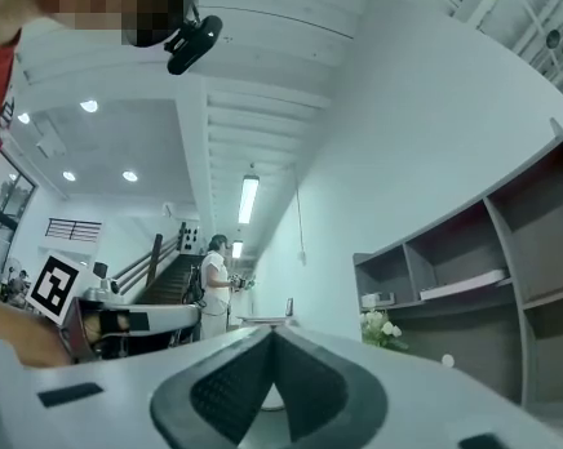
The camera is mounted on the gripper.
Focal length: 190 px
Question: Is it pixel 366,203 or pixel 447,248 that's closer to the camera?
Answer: Pixel 447,248.

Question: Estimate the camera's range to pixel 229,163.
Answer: Around 2.57 metres.

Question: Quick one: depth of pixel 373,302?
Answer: Around 0.74 metres.

